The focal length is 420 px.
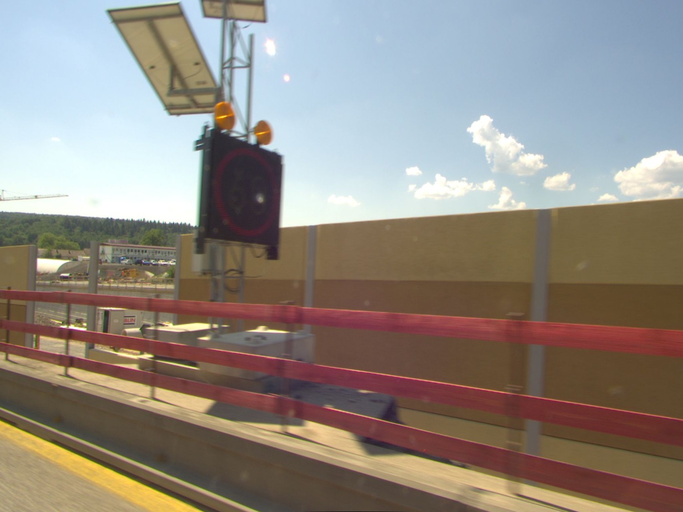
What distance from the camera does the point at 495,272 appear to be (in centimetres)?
754

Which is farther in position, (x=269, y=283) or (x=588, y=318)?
(x=269, y=283)

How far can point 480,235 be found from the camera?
304 inches

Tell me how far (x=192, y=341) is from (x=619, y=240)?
264 inches

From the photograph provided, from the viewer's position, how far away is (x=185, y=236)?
12488 millimetres

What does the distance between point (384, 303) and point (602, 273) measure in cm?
398

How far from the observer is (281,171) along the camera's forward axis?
252 inches

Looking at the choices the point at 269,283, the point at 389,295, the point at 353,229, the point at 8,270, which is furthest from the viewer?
the point at 8,270

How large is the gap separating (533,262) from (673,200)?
213 cm

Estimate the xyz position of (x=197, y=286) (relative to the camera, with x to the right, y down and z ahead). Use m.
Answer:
(-4.14, 0.85, 12.12)

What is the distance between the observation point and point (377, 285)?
887 cm

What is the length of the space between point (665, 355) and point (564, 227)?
7.67 ft

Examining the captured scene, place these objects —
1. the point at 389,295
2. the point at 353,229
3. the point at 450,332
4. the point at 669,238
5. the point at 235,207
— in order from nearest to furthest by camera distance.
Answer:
the point at 235,207
the point at 669,238
the point at 450,332
the point at 389,295
the point at 353,229

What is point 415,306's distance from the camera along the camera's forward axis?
8.35 m

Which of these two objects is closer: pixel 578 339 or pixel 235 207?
pixel 235 207

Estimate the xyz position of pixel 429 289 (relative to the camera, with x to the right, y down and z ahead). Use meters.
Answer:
(1.74, 0.64, 8.21)

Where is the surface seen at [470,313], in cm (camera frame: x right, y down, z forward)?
(240, 104, 774)

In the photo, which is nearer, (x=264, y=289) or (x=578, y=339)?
(x=578, y=339)

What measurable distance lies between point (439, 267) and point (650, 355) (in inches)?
141

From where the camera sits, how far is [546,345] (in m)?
6.99

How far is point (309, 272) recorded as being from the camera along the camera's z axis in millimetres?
9937

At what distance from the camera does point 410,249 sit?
850 cm

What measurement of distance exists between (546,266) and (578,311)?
86 centimetres
